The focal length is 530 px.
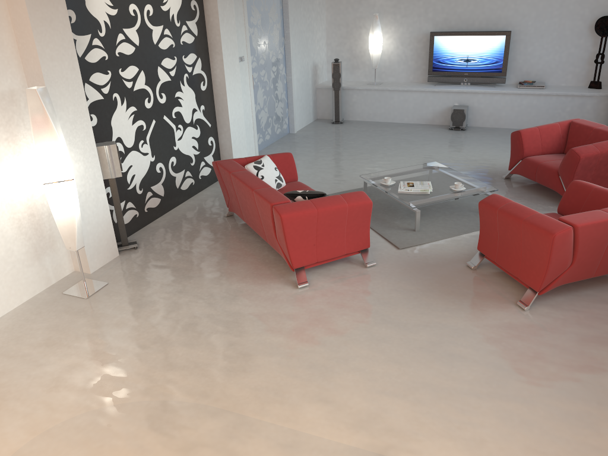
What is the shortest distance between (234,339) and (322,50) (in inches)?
304

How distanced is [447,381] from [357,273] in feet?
5.05

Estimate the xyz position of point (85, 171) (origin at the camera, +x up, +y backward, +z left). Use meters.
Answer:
(0.51, -4.78, 1.98)

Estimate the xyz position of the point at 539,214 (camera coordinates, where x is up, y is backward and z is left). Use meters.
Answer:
(0.11, -4.08, -1.83)

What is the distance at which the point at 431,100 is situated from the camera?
9502 millimetres

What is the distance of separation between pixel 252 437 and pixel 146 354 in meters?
1.18

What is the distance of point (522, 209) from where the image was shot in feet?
13.8

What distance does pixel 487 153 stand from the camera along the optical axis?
792 centimetres

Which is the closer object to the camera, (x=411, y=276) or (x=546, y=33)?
(x=411, y=276)

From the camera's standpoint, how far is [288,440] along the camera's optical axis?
305cm

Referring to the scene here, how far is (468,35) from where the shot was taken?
9168mm

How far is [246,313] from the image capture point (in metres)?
4.28

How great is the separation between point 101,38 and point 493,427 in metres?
4.67

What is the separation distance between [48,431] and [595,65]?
9238 millimetres

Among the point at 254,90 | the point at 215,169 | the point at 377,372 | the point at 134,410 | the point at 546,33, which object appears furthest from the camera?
the point at 546,33

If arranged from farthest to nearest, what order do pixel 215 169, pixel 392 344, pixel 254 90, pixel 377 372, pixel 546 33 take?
pixel 546 33, pixel 254 90, pixel 215 169, pixel 392 344, pixel 377 372

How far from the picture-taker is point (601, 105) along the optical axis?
27.9 feet

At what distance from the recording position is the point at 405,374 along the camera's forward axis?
11.6 feet

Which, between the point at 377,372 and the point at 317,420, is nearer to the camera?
the point at 317,420

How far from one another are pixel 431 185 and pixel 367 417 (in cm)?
337

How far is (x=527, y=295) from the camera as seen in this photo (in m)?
4.20

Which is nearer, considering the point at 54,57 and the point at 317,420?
the point at 317,420

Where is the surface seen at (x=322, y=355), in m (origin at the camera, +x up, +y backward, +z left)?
(-0.91, -3.75, -0.13)
